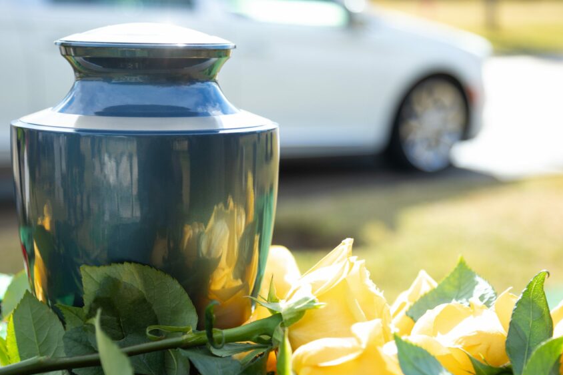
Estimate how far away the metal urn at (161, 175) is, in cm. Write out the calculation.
Opposite edges: (201, 32), (201, 326)
Real size: about 26.1 cm
Size in the image = 326 - 32 = 294 px
Focal length: about 760 px
Depth = focal length * real size / size in the image = 760 * 26.1 / 294 = 67.5 cm
